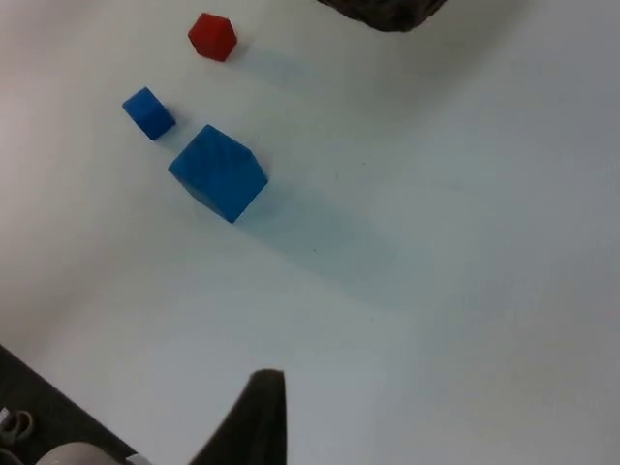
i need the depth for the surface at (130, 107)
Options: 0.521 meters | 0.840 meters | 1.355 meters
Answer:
0.521 meters
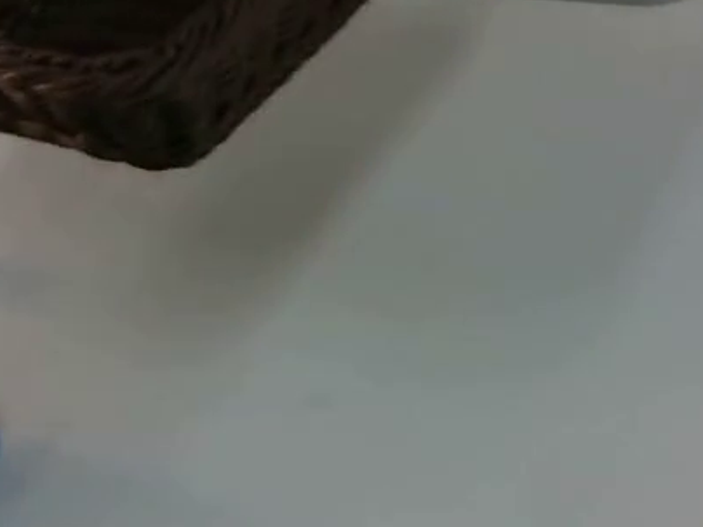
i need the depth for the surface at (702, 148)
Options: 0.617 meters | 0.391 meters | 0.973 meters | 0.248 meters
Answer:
0.617 meters
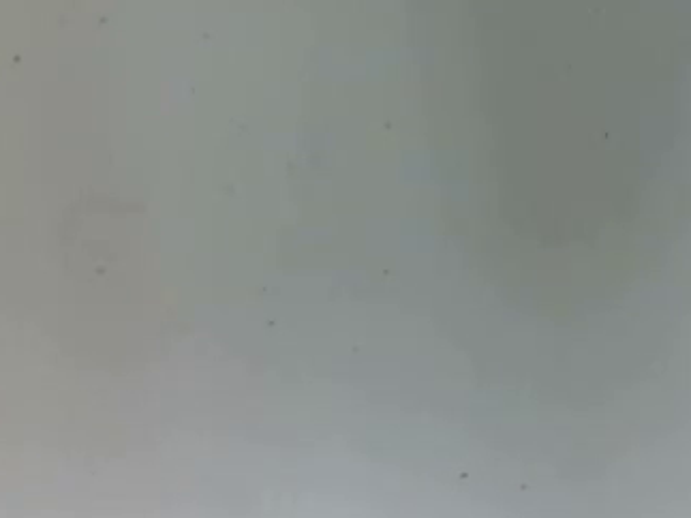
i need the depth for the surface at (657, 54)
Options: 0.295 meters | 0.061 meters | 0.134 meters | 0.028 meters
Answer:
0.295 meters
